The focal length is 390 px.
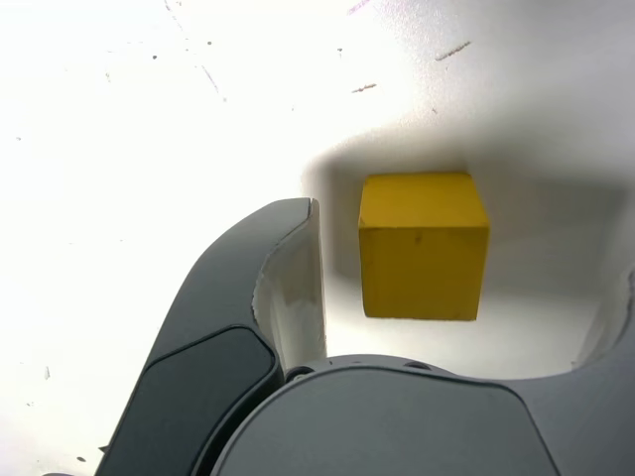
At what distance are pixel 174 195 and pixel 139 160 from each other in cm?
2.1

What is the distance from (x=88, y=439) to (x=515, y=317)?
0.367m

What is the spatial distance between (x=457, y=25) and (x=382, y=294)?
0.091 m

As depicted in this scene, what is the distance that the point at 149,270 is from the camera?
0.682 feet

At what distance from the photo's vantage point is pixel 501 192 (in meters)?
0.150

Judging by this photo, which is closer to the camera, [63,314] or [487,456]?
[487,456]

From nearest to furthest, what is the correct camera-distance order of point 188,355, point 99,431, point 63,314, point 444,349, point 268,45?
point 188,355 → point 268,45 → point 444,349 → point 63,314 → point 99,431

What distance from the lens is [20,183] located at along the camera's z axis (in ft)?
0.621

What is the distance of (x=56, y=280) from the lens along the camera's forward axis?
0.743 ft

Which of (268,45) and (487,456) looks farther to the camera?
(268,45)

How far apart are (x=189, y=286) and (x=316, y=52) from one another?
0.093 meters

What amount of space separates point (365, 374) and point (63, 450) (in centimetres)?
43.3

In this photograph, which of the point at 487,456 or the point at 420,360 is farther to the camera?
the point at 420,360

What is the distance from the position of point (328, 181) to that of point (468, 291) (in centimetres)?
6.9

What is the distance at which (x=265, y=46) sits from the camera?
0.134 meters

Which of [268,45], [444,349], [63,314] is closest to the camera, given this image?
[268,45]

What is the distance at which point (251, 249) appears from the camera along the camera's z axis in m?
0.094

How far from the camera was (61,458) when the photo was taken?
378 millimetres

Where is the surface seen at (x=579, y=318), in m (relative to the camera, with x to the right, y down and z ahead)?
(0.123, 0.037, 0.178)

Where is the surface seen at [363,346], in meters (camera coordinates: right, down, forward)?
(0.027, 0.059, 0.213)

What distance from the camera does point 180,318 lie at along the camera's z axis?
7.8cm

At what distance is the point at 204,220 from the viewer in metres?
0.182

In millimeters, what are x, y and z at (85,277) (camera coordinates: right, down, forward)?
(-131, 22, 220)
